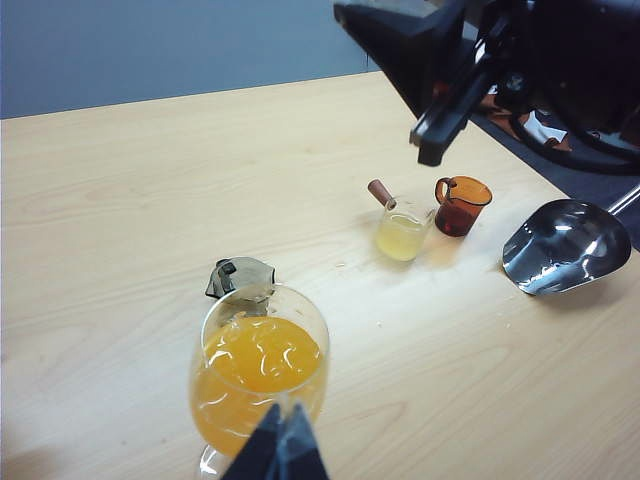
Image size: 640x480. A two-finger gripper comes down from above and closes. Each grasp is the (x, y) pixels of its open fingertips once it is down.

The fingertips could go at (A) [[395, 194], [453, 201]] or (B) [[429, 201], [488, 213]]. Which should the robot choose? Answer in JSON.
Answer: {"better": "B", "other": "finger_hits_object"}

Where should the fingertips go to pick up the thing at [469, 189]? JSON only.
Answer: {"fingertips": [[425, 192], [488, 220]]}

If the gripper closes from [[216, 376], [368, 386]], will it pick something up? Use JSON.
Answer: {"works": false, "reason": "finger_hits_object"}

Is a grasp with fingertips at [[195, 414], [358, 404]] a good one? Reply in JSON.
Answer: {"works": false, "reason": "finger_hits_object"}

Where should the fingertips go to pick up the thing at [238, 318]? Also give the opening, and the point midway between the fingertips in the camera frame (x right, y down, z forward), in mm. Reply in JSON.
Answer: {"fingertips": [[185, 369], [334, 367]], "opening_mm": 90, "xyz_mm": [-41, 78, 278]}

